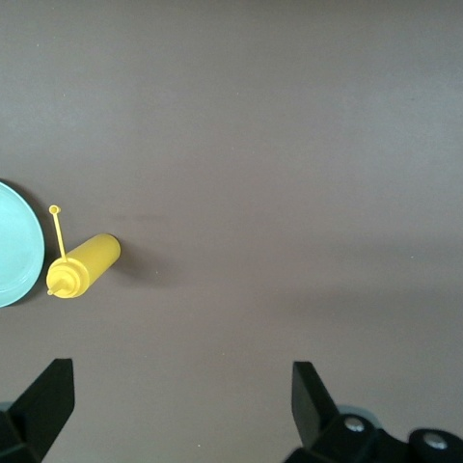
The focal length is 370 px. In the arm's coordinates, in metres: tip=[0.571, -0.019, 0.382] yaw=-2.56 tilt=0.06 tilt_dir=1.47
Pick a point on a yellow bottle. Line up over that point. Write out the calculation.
Yellow bottle: at (71, 274)
Spot straight below the gripper: (210, 232)
Gap right in the image ≈ -0.147 m
Gap up in the image ≈ -0.022 m
Image right, in the arm's axes = (cos(yaw), sin(yaw)) = (cos(-2.56), sin(-2.56)) = (-0.836, -0.549)
Image up, in the arm's axes = (-sin(yaw), cos(yaw)) = (0.549, -0.836)
Move = gap right × image right + gap up × image up = -0.147 × (-0.836, -0.549) + (-0.022) × (0.549, -0.836) = (0.111, 0.099) m
New position = tip + move = (0.571, -0.019) + (0.111, 0.099) = (0.682, 0.080) m
Length of the move = √(0.111² + 0.099²) = 0.149 m
Lined up before moving (within 0.02 m)? 0.149 ≥ 0.02, so no
